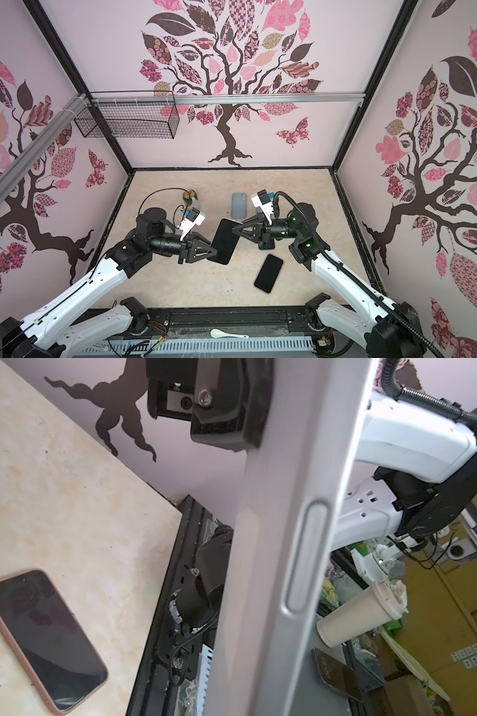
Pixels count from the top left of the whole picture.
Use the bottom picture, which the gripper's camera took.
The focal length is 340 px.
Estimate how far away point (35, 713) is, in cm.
32.8
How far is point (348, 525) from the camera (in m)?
0.417
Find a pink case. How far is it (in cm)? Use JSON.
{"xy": [58, 712], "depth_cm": 33.7}
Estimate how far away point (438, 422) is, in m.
0.325
